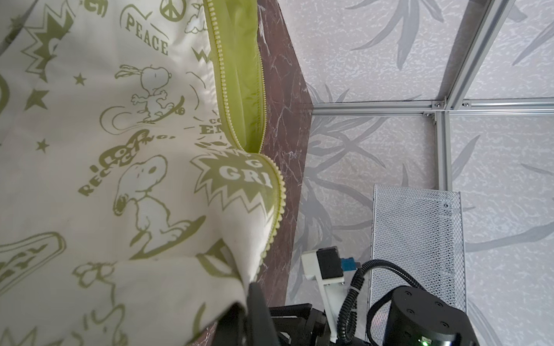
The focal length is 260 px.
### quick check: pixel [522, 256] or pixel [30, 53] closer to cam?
pixel [30, 53]

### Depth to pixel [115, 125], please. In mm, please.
approx. 149 millimetres

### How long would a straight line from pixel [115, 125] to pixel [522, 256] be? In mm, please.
approx. 872 millimetres

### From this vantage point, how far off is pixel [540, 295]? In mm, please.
approx. 660 millimetres

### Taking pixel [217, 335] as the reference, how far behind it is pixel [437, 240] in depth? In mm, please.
approx. 639 millimetres

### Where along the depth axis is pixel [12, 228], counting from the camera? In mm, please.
approx. 101 millimetres

